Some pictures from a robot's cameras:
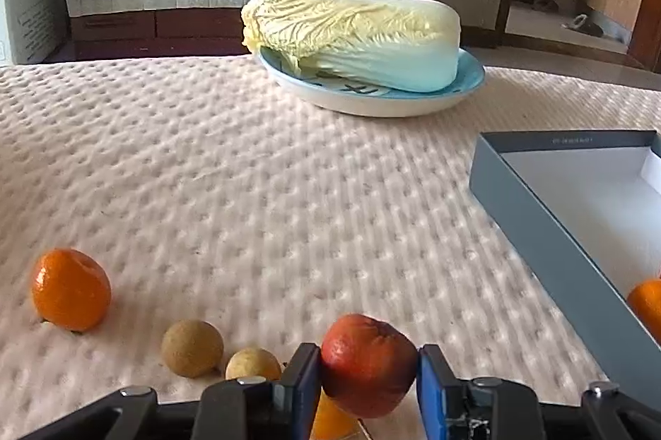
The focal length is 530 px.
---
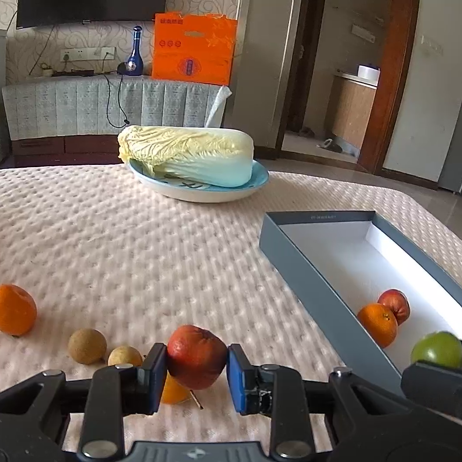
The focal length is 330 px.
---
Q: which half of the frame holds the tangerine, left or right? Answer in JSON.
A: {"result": "left"}
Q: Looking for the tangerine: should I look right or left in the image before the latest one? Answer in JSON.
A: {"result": "left"}
